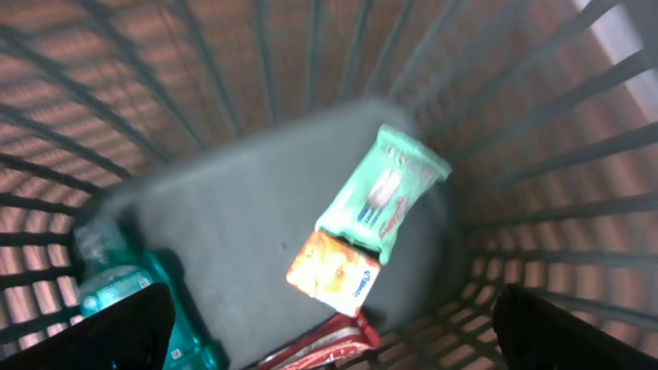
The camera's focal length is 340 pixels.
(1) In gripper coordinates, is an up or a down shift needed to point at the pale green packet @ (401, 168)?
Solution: down
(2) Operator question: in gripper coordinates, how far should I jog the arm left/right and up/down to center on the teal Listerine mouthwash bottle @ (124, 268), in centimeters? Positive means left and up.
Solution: (17.3, -11.4)
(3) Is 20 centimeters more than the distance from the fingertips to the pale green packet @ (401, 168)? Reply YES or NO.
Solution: NO.
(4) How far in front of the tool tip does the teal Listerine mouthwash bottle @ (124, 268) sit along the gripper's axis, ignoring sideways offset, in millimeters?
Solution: 148
